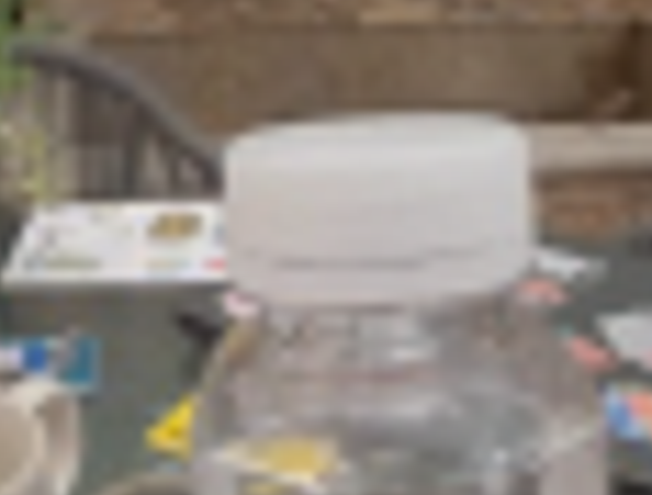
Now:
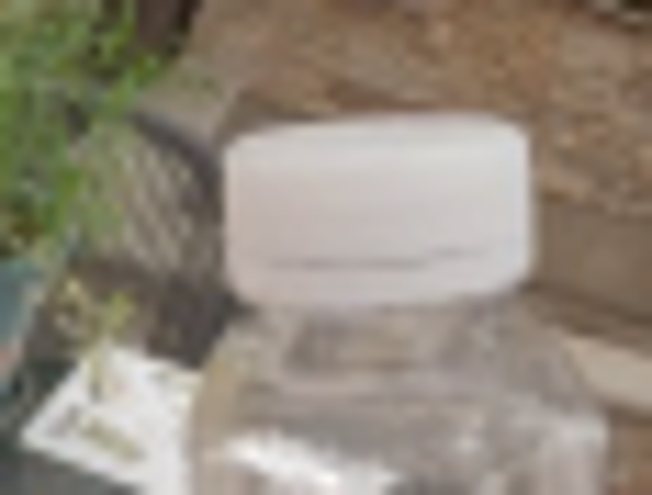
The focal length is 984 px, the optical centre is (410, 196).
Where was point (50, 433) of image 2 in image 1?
[24, 267]
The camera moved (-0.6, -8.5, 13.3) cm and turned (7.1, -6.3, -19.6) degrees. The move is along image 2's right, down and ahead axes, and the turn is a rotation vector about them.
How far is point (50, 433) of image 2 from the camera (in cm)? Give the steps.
Same point in image 1: (24, 267)
Lens distortion: too large to triangulate
Depth by eye ≈ 51.8 cm
